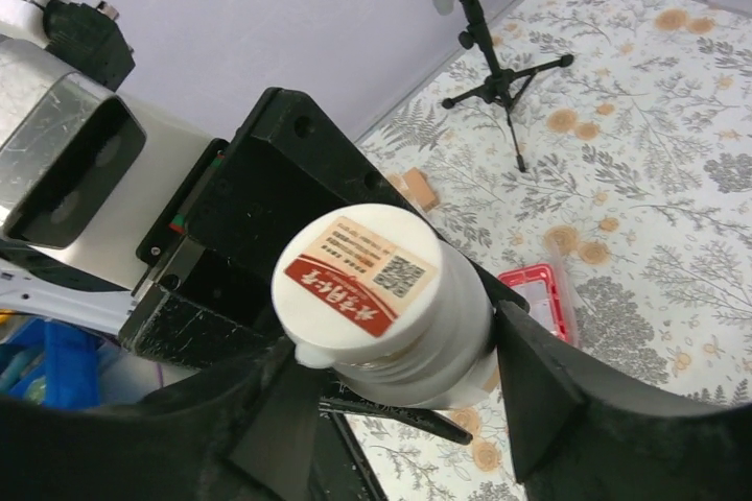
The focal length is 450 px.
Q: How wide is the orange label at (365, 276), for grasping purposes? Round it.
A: Around 2 cm
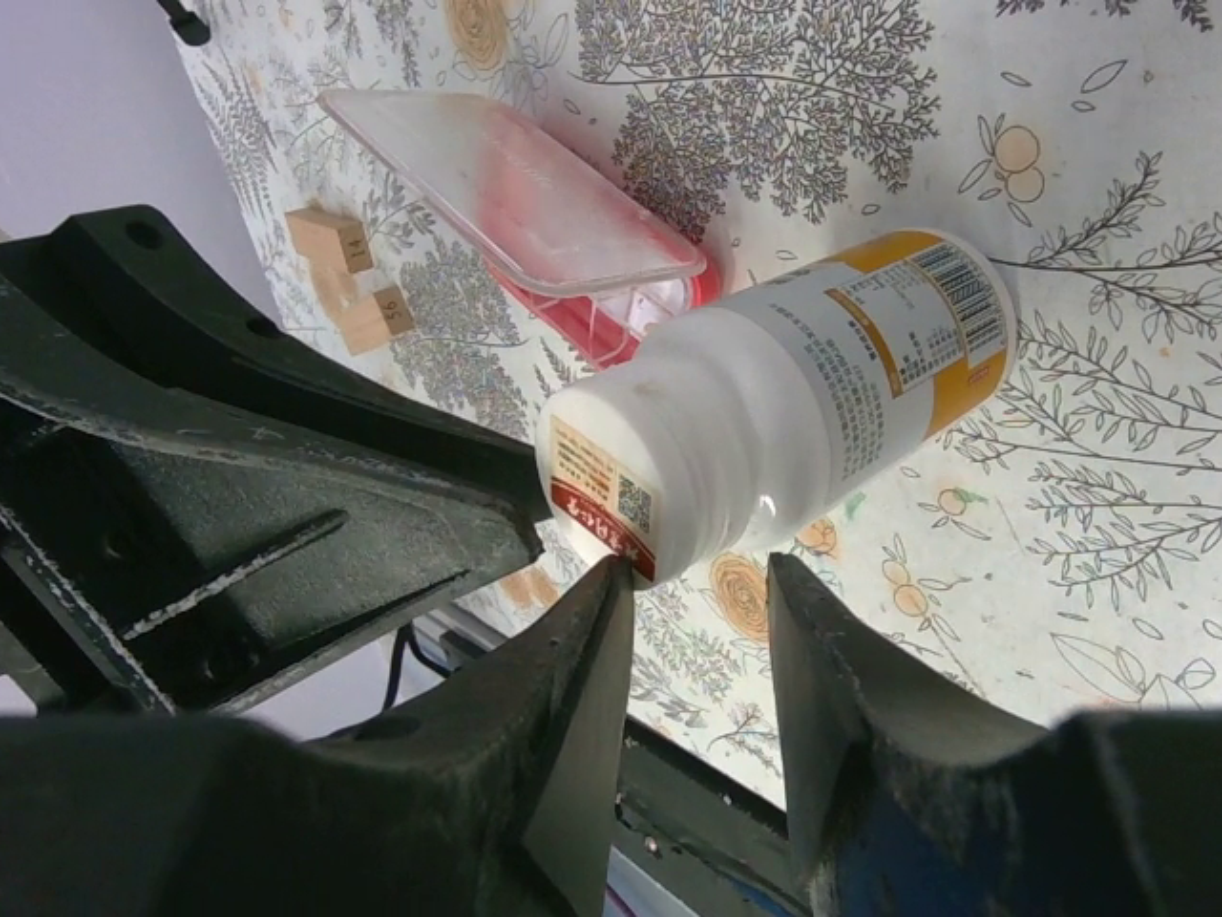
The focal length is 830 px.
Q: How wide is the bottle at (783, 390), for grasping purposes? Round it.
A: Around 5 cm
